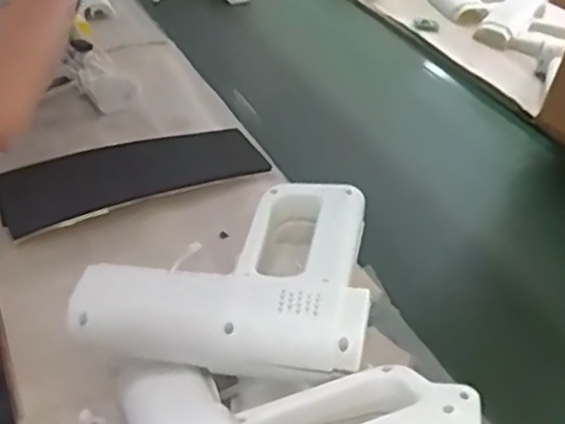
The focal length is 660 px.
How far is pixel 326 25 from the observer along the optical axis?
5.103 ft

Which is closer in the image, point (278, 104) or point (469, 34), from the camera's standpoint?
point (469, 34)

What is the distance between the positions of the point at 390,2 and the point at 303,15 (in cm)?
19.6

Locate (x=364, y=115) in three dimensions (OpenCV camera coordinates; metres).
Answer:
(0.231, -0.274, 1.924)

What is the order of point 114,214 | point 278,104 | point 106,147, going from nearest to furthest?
point 114,214 → point 106,147 → point 278,104

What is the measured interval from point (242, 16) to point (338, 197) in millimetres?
1014

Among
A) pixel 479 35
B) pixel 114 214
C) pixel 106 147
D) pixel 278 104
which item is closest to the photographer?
pixel 114 214

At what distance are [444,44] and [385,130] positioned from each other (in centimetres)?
79.9

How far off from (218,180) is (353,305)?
0.350 meters

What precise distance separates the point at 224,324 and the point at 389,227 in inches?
62.64

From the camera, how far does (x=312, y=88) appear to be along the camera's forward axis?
5.784 ft

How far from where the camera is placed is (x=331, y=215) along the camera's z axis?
0.547 meters

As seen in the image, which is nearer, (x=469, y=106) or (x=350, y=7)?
(x=350, y=7)

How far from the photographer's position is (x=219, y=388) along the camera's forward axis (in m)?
0.476

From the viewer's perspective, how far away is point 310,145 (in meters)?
1.896

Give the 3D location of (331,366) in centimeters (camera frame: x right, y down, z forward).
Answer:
(3.3, 10.4, 44.5)

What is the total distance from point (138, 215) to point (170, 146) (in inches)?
6.00

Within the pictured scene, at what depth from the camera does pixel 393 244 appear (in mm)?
2030

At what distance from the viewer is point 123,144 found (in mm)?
813

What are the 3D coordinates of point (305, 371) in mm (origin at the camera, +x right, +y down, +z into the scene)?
(16, 108, 448)

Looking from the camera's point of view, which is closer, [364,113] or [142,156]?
[142,156]

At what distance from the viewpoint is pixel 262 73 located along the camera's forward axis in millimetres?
1697

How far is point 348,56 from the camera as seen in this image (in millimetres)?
1677
